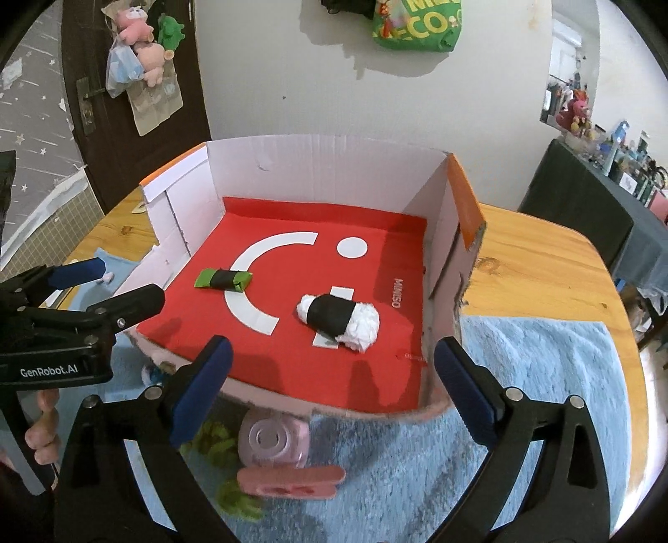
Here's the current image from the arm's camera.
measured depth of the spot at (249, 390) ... 14.5 cm
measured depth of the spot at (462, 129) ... 91.7 cm
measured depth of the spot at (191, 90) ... 100.6 cm
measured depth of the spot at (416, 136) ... 102.1 cm
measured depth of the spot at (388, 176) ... 24.3 cm
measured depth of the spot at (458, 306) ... 15.6 cm
